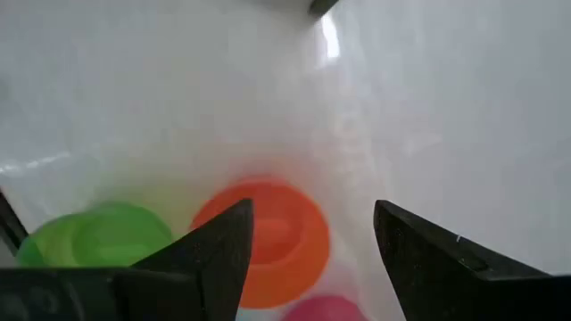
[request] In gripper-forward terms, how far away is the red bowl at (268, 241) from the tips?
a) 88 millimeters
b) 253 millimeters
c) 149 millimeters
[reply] c
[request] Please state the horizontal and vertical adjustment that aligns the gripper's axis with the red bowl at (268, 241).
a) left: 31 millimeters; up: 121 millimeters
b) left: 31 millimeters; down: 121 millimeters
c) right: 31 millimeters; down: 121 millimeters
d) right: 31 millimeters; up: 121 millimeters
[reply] b
